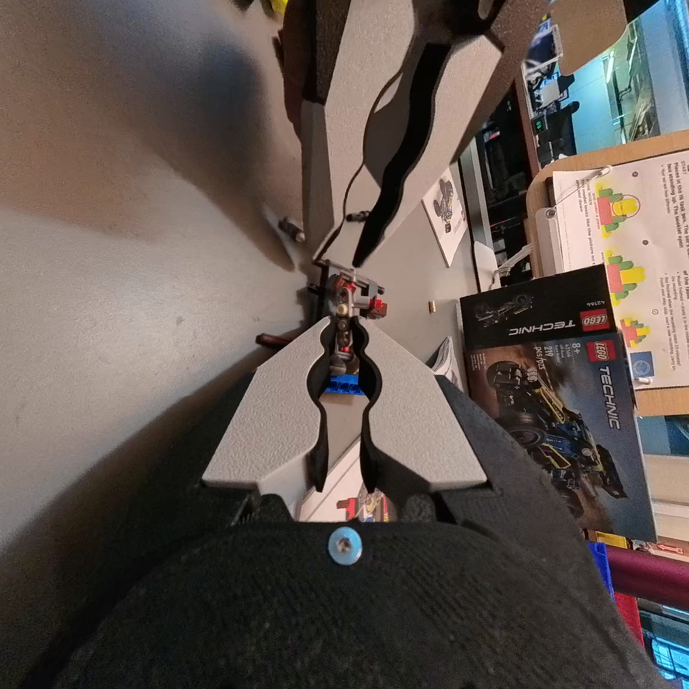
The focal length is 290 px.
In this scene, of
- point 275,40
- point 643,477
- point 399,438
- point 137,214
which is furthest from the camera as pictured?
point 643,477

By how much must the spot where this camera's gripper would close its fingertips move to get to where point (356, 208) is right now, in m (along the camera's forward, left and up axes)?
(0.061, -0.009, 0.086)

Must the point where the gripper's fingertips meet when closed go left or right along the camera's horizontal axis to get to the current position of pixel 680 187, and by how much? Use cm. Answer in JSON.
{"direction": "right", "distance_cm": 40.6}

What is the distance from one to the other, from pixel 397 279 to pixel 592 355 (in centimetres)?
20.9

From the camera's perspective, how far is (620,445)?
0.27 m

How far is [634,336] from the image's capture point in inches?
14.13

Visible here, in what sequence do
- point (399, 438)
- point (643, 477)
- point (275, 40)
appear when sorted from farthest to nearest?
point (643, 477) > point (275, 40) > point (399, 438)

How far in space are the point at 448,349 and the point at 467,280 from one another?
0.19 metres

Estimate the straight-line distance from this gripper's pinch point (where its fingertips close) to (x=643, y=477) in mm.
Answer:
320

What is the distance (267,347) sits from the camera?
0.14 m

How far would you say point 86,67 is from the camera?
0.315 ft

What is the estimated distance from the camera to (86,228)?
0.297 ft

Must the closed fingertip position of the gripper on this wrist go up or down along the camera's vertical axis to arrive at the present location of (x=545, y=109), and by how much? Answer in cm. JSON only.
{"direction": "up", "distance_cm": 370.2}

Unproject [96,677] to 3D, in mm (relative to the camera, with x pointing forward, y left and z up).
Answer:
(37, 32, -43)

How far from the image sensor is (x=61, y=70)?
91 millimetres

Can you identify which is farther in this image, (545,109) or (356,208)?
(545,109)

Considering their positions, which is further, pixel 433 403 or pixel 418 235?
pixel 418 235

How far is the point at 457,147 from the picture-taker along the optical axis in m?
0.13

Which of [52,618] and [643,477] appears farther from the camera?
[643,477]

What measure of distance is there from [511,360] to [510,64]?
0.895 feet

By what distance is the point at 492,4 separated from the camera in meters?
0.10

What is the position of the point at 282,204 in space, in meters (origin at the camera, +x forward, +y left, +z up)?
(0.156, 0.034, 0.076)

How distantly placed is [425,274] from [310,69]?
0.23m

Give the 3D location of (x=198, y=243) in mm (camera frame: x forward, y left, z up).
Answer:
(118, 59, 41)

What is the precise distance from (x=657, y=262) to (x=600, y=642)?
19.25 inches

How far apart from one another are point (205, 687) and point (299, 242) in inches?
6.36

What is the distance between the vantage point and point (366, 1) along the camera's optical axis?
0.09 meters
